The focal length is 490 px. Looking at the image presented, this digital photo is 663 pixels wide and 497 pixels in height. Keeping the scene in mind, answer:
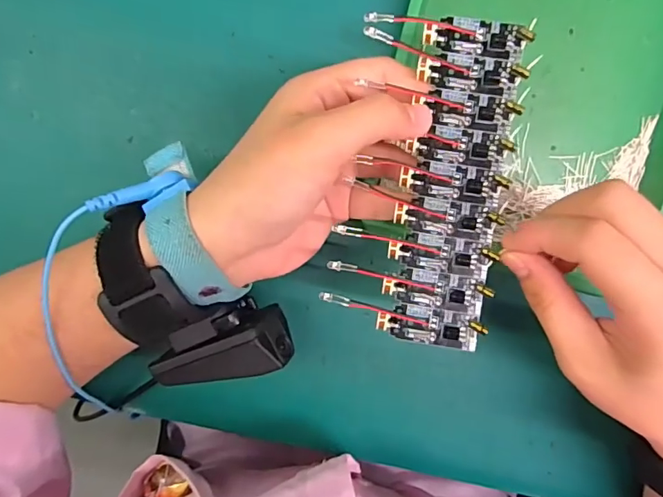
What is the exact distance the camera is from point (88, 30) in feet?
0.868

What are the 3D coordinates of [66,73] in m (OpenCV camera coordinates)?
(-0.139, -0.092, 0.269)

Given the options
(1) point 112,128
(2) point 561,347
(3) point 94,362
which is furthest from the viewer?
(1) point 112,128

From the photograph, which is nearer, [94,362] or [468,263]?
[468,263]

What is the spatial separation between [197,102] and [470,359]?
22.2 centimetres

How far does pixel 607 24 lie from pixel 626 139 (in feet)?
0.208

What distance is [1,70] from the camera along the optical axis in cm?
26.7

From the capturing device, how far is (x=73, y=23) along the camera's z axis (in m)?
0.265

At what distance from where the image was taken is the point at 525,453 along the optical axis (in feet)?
1.013

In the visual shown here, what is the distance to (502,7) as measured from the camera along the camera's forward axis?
26.2 cm

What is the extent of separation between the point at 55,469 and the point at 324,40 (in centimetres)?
25.8

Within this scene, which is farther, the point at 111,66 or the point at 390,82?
the point at 111,66

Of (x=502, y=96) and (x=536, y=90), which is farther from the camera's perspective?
(x=536, y=90)

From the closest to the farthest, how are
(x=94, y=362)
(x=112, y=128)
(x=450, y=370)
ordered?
(x=94, y=362)
(x=112, y=128)
(x=450, y=370)

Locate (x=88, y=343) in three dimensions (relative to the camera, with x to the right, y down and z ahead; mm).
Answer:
(-113, 44, 234)

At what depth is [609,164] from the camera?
276 millimetres

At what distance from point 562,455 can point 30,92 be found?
14.73 inches

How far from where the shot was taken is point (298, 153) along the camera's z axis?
18.4 centimetres

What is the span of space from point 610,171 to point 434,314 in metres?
0.152

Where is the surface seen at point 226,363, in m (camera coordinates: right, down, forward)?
(-0.051, 0.056, 0.242)

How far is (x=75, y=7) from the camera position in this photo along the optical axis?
26.3cm

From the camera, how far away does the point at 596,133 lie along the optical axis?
275 millimetres

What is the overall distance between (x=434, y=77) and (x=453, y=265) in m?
0.082
